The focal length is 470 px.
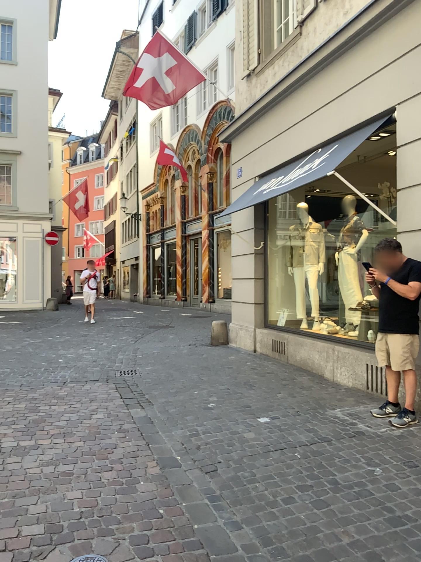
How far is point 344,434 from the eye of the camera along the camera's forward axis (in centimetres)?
369

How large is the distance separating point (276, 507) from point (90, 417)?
7.11 ft

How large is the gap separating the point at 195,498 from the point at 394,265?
246 centimetres

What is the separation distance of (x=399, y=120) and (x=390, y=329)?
1.98 metres

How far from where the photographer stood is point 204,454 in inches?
135

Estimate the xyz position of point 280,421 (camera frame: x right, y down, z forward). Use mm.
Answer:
(597, 1223, 4062)

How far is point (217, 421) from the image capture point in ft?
13.5

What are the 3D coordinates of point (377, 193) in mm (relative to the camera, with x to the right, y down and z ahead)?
(1597, -829, 4543)

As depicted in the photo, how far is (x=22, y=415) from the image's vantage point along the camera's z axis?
4301 millimetres

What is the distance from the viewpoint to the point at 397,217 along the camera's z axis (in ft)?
14.5

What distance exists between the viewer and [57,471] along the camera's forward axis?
3.06 meters

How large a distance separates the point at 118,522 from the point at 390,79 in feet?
14.5

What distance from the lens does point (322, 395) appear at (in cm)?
482

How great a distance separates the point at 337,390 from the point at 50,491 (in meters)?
3.17

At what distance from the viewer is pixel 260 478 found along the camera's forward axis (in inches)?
118

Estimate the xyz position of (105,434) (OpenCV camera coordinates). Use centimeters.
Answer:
(-85, 125, 379)

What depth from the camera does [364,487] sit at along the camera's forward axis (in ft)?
9.29
